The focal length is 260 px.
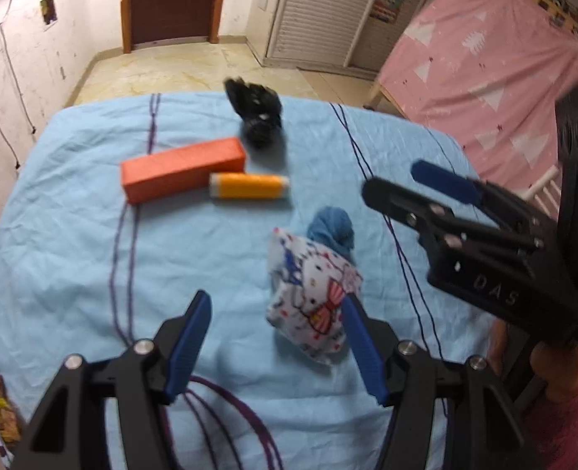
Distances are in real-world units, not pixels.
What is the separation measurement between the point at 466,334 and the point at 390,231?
121mm

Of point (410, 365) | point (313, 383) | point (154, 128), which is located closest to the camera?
point (410, 365)

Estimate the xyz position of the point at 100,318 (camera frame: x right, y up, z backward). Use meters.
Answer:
(-0.111, -0.050, -0.116)

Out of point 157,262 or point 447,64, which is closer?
point 157,262

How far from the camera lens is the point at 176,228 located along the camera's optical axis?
161 mm

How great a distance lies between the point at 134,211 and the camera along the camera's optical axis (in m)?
0.158

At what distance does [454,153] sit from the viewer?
32.3 centimetres

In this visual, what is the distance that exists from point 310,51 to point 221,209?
216.9 cm

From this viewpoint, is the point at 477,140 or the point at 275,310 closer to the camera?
the point at 275,310

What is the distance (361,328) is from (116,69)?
236.2 centimetres

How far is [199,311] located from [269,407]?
74 mm

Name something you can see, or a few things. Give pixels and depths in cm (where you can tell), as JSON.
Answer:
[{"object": "blue yarn ball", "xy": [332, 228], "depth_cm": 16.0}, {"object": "crumpled black bag", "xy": [257, 107], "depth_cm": 18.9}, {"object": "orange spool", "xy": [249, 180], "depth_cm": 17.6}, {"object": "light blue tablecloth", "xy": [64, 244], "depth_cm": 12.9}, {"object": "snack wrapper", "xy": [1, 411]}, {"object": "white patterned pouch", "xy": [310, 294], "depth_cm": 12.5}]

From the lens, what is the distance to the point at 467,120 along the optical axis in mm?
1077

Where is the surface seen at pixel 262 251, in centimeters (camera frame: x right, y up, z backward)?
(-1.8, -1.1, -17.0)

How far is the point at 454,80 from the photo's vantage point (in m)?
1.056

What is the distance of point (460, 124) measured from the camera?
1.123 m

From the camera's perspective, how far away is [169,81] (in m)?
1.419

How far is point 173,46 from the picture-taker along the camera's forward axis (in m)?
1.705
